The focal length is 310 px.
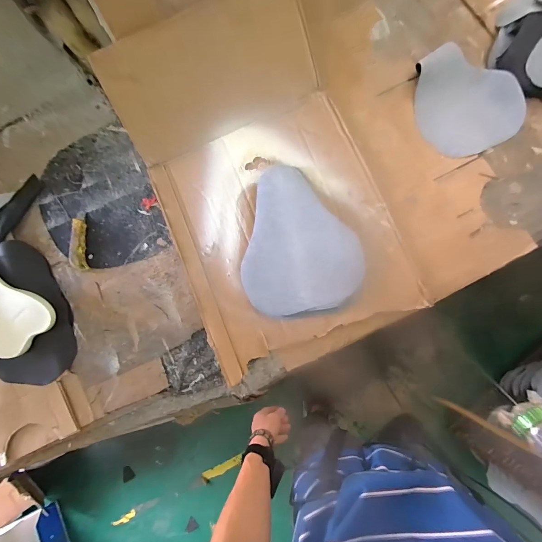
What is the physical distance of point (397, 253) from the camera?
0.669 m

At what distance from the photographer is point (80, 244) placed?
2.456 ft

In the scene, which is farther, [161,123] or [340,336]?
[161,123]

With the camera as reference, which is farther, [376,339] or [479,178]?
[376,339]

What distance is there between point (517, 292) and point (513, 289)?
0.021 m

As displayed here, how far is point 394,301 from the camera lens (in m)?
0.657

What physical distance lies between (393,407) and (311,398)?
35.5cm

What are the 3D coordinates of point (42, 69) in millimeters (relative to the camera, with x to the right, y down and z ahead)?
(-548, -475, 795)

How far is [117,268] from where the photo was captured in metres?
0.751

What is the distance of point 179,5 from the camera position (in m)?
0.721

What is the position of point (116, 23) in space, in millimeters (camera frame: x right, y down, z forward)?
(-315, -498, 686)

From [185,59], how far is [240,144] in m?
0.214

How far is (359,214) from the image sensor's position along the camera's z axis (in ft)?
2.284

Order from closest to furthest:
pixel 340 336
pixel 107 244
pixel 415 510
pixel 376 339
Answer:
pixel 415 510 → pixel 340 336 → pixel 107 244 → pixel 376 339

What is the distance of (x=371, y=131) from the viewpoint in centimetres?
74.5

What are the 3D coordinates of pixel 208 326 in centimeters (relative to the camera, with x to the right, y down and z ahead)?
(-14.2, 13.0, 68.8)

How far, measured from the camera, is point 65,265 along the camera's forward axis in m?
0.757

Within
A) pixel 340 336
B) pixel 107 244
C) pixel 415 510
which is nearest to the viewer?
pixel 415 510

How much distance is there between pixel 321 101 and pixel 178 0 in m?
0.363

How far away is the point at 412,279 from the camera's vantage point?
0.657m

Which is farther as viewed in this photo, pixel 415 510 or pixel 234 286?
pixel 234 286

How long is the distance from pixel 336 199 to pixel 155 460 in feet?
4.875

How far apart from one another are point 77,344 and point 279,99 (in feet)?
2.482
